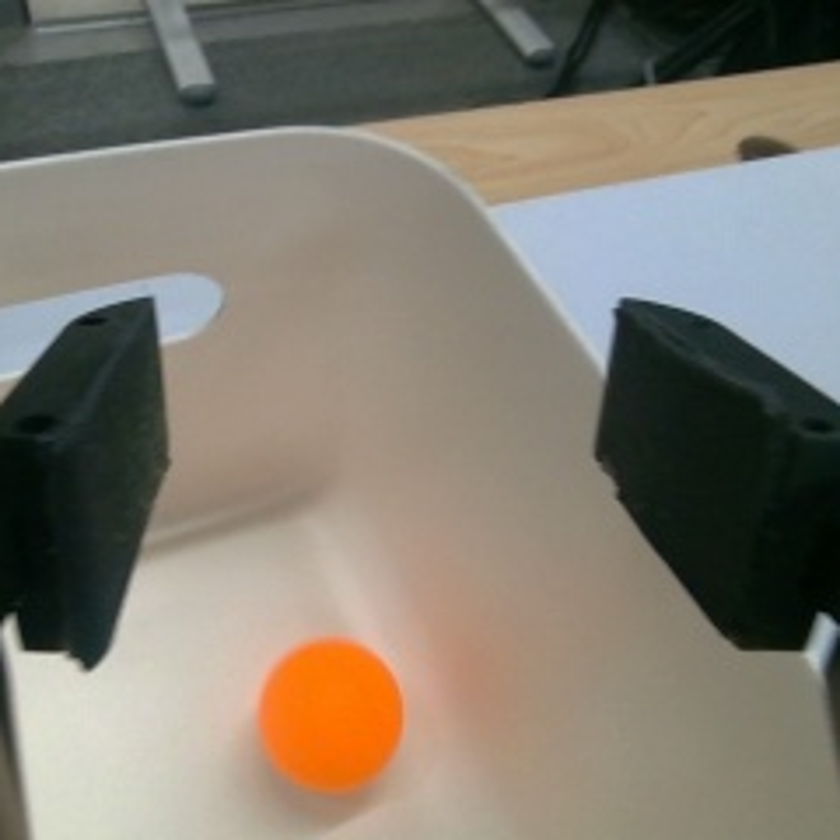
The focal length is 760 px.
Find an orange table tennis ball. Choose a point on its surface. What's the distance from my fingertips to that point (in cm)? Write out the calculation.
Where the fingertips would meet: at (368, 387), depth ≈ 10.8 cm
Orange table tennis ball: at (334, 701), depth ≈ 22.8 cm
Forward = object depth − fingertip depth = 22.8 − 10.8 = 12.0 cm
Right of the fingertips ≈ -0.5 cm
Down from the fingertips ≈ 8.9 cm
Distance = √(forward² + right² + down²) = √(12.0² + (-0.5)² + 8.9²) = 14.9 cm
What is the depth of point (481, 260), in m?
0.16
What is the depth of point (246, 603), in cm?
25.6
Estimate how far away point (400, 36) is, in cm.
171.5
